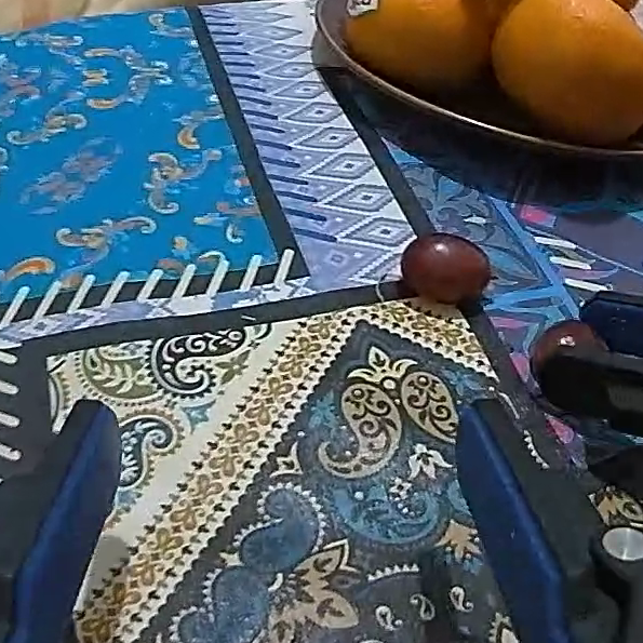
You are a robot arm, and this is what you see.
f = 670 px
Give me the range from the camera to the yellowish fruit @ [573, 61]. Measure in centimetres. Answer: approx. 20.6 centimetres
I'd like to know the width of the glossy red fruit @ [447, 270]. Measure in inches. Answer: approx. 1.0 inches
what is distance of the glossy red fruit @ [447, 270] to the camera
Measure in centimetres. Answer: approx. 18.6 centimetres
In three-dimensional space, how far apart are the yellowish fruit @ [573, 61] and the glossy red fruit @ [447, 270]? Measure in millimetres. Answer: approx. 89 millimetres
